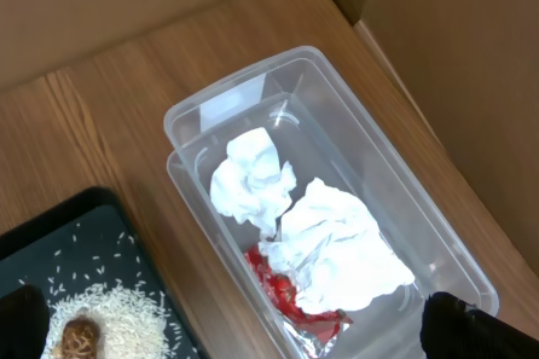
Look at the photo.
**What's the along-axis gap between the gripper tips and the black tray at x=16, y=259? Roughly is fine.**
Roughly 0.26 meters ahead of the tips.

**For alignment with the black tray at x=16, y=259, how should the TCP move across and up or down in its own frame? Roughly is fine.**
It's 0.23 meters left and 0.19 meters down in the gripper's frame.

